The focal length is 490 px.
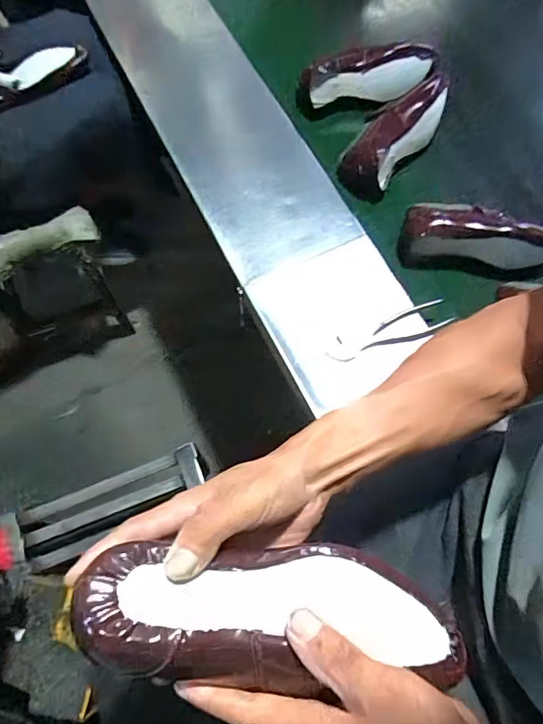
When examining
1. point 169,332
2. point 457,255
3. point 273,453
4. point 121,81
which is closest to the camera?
point 273,453

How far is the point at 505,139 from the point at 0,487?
4.926 ft

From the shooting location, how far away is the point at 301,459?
353 mm

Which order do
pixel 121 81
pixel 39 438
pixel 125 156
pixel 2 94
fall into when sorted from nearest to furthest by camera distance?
pixel 2 94 → pixel 121 81 → pixel 125 156 → pixel 39 438

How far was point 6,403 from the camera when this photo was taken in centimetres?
139.4

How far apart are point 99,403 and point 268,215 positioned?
0.874 m

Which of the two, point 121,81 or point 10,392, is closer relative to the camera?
point 121,81

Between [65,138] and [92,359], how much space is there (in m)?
0.642

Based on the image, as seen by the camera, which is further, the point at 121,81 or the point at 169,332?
the point at 169,332

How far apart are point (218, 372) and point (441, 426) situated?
104.5 cm

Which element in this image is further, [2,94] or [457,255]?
[2,94]

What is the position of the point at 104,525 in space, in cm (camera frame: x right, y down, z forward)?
(-37.2, 36.9, 106.4)

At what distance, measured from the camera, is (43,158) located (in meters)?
1.110

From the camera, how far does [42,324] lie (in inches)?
55.60

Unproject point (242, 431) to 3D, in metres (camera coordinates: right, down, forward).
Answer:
(-0.088, 0.218, 1.457)

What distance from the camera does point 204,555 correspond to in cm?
28.7

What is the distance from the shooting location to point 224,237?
822 millimetres

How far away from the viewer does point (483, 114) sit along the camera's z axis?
1.005m

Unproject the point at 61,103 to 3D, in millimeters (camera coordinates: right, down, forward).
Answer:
(-422, -514, 1042)

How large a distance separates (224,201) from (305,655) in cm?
73.3

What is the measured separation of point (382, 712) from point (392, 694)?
0.010 meters

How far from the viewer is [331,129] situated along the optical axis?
0.996 m

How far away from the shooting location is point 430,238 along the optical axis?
31.20 inches
